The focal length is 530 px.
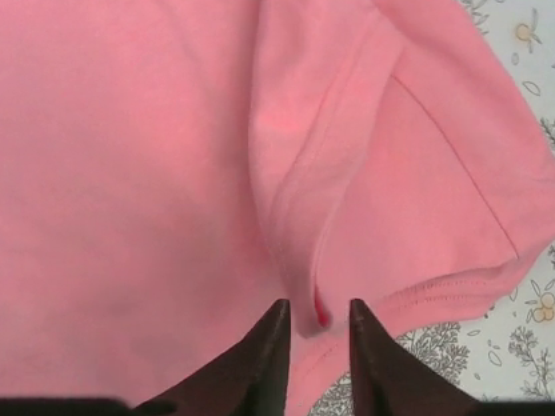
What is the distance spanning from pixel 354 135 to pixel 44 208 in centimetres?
14.5

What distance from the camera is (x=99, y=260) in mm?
253

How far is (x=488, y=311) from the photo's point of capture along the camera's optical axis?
0.914ft

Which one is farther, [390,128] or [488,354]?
[488,354]

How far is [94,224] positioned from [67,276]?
1.08 inches

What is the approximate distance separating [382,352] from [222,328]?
6.77 inches

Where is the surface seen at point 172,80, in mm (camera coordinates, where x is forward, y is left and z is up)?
(253, 48, 59)

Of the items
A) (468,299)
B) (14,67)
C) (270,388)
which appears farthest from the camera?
(468,299)

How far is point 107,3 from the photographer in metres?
0.247

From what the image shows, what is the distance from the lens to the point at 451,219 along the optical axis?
256 millimetres

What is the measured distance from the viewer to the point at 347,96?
232 millimetres

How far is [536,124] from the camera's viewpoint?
0.255 metres

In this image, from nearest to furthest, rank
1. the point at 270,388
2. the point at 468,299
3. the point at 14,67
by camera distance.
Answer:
the point at 270,388
the point at 14,67
the point at 468,299

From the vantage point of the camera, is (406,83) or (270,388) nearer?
(270,388)

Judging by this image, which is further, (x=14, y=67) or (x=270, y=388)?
(x=14, y=67)

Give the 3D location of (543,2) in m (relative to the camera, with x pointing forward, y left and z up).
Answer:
(0.272, -0.141, 0.110)

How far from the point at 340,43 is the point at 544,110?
12.6 cm

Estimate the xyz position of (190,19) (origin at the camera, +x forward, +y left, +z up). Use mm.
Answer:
(252, 40, 87)

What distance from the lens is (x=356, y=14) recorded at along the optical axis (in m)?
0.238

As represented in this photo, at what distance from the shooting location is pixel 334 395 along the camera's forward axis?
271 millimetres

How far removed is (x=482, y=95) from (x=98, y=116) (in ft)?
0.596

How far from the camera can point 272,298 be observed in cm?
26.4

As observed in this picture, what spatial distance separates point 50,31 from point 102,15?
0.93 inches
